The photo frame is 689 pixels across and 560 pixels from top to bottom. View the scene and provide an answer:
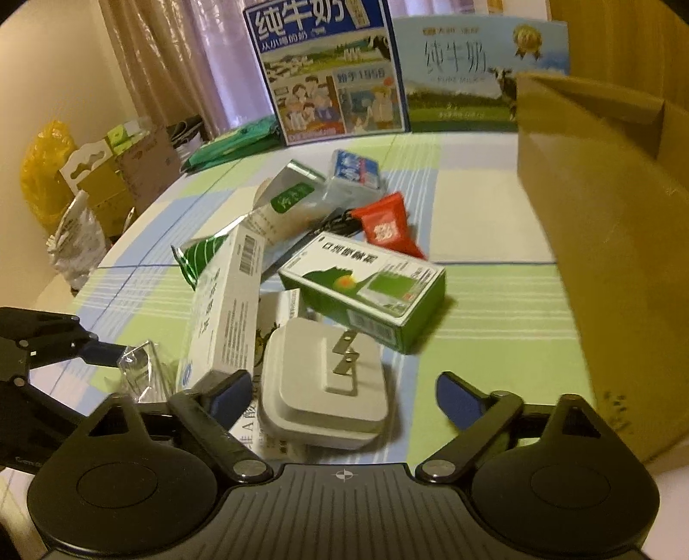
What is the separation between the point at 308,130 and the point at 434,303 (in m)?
0.432

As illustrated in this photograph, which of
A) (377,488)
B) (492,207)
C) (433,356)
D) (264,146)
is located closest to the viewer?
(377,488)

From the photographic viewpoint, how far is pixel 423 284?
20.0cm

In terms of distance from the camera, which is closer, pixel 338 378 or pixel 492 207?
pixel 338 378

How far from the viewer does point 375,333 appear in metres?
0.207

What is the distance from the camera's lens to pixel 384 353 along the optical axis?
0.207 metres

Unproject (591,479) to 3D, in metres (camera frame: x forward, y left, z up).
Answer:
(0.042, -0.050, -0.036)

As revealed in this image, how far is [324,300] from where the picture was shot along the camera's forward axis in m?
0.221

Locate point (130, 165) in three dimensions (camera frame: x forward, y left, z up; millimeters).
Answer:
(925, 784, 489)

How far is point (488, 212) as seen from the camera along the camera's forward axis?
28.5 cm

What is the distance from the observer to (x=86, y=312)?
33.0cm

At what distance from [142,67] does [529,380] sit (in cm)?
210.6

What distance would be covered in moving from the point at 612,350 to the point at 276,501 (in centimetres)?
17.1

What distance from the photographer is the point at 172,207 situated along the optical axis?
475mm

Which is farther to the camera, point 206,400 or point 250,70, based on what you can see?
point 250,70

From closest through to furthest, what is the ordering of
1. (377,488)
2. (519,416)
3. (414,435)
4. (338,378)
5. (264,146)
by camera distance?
(377,488) → (519,416) → (338,378) → (414,435) → (264,146)

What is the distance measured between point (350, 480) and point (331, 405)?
0.259 ft

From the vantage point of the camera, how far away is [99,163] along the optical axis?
1092mm

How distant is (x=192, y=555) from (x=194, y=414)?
4.7 centimetres

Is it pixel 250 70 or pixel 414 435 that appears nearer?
pixel 414 435

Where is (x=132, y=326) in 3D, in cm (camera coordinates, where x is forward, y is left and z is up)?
(28.6, 22.1, -3.0)

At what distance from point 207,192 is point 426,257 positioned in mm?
384

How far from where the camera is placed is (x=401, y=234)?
255mm
